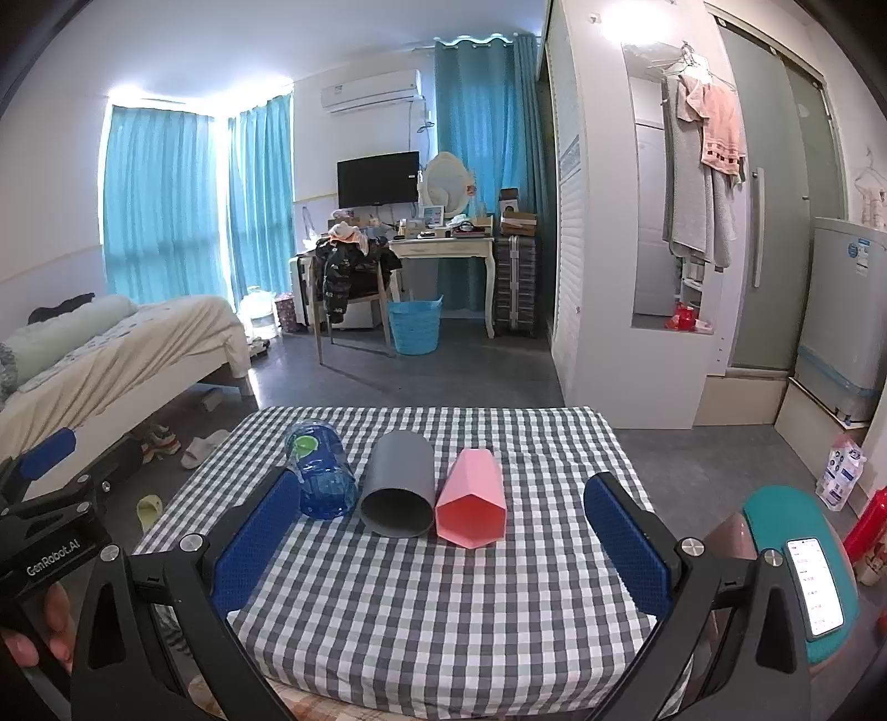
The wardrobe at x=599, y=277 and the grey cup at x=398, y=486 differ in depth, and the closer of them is the grey cup.
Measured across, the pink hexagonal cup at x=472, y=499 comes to 6 cm.
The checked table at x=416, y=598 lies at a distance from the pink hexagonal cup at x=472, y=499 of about 10 cm.
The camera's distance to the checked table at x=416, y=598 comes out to 24 cm.
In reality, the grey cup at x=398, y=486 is 7 cm wide.
